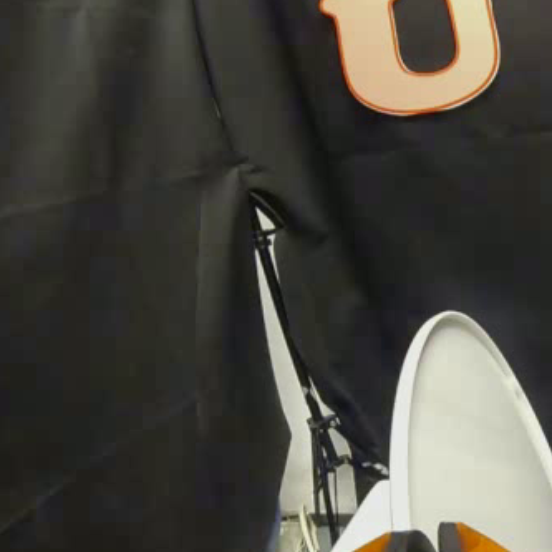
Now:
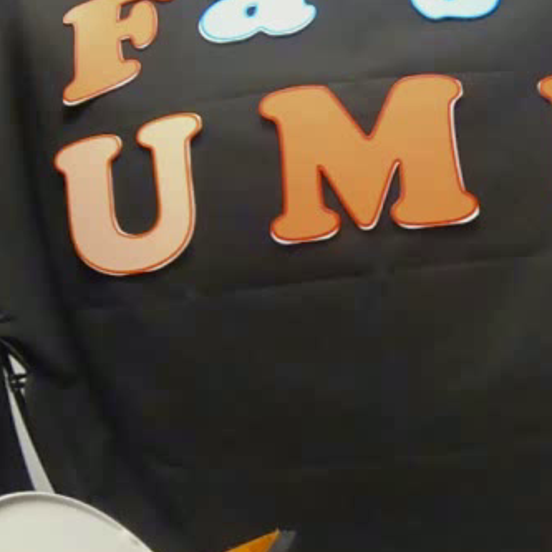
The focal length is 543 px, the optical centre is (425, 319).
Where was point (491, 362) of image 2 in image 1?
out of view
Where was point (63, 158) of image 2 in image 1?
[330, 1]
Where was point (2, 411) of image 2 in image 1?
[248, 269]
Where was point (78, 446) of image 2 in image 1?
[325, 311]
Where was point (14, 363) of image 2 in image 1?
[262, 218]
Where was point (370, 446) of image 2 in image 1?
out of view
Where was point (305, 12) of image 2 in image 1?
out of view
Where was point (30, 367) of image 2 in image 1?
[281, 222]
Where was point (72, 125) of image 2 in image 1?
out of view
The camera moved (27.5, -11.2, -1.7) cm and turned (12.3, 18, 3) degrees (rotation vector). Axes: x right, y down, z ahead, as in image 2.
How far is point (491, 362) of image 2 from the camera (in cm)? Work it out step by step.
Match in image 1: out of view, so can't triangulate
Depth ≈ 108.5 cm
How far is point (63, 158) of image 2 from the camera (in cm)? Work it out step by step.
Match in image 1: (330, 1)
Lens distortion: too large to triangulate
Depth ≈ 95.6 cm
